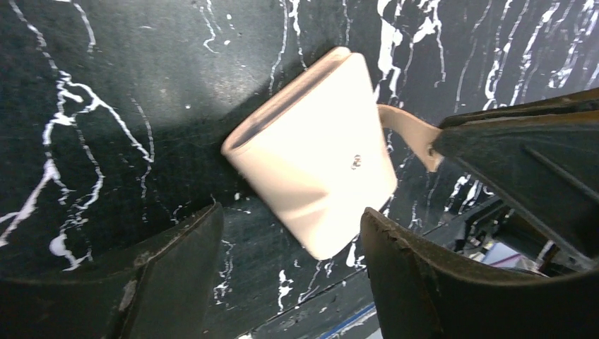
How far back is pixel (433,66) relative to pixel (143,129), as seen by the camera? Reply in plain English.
Pixel (433,66) sits deeper in the scene than pixel (143,129), by 3.3 inches.
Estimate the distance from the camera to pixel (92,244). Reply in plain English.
The distance from the camera to pixel (92,244) is 4.9 inches.
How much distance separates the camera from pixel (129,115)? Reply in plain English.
Pixel (129,115) appears at a camera distance of 4.4 inches.
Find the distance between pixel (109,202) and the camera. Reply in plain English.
The distance between the camera and pixel (109,202) comes out to 4.8 inches.
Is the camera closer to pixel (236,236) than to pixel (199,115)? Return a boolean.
False
